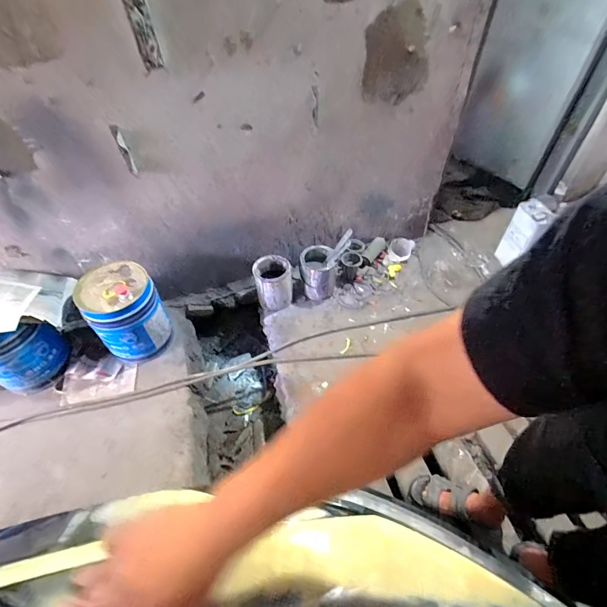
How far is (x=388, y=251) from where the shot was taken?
1910mm

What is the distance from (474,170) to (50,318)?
8.531ft

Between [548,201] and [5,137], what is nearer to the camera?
[5,137]

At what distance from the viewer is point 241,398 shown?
162.0 cm

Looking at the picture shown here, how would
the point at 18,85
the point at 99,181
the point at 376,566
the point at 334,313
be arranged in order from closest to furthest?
the point at 376,566 → the point at 18,85 → the point at 99,181 → the point at 334,313

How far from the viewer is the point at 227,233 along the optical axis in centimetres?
157.1

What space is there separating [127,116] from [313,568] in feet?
4.101

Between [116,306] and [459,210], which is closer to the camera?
[116,306]

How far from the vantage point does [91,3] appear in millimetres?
858

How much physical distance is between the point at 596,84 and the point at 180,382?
92.19 inches

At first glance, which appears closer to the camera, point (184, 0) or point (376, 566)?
point (376, 566)

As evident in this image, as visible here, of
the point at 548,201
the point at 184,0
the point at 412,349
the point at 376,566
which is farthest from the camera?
the point at 548,201

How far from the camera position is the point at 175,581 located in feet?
0.879

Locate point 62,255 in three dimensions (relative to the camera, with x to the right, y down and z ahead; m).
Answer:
(-0.968, -0.191, 1.404)

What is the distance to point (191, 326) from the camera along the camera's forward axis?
5.895ft

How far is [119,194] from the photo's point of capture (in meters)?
1.291

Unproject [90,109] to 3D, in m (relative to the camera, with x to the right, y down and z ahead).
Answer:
(-0.640, -0.581, 1.052)

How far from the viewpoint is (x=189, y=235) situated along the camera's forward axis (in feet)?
5.015

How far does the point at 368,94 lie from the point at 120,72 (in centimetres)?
83.6

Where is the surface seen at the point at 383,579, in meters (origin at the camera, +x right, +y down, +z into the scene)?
(0.083, 0.286, 0.363)

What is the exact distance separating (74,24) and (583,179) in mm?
2554

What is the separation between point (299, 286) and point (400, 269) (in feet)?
1.893

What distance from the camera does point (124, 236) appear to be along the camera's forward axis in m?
1.436
